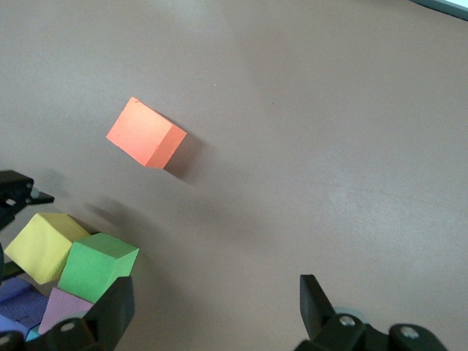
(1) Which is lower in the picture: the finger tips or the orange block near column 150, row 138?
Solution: The finger tips
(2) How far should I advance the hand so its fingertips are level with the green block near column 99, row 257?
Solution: 16.2 centimeters
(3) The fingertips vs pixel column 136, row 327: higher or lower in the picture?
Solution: Higher
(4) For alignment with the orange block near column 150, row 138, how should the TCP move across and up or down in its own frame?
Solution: 8.6 centimeters left; 8.4 centimeters up
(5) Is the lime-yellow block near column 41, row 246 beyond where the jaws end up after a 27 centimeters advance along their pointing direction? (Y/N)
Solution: N
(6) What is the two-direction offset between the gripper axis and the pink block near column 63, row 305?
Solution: 19.1 centimeters left; 11.1 centimeters down
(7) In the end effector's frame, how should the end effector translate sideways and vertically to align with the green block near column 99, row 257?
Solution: 14.7 centimeters left; 5.4 centimeters down
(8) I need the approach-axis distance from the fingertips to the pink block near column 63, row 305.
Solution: 15.8 centimeters
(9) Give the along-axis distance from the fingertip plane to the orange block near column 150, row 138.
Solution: 17.3 centimeters
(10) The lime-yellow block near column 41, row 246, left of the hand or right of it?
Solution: Left
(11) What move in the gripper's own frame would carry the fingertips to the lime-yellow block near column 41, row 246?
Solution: 22.4 centimeters left; 4.6 centimeters down; 17.5 centimeters forward
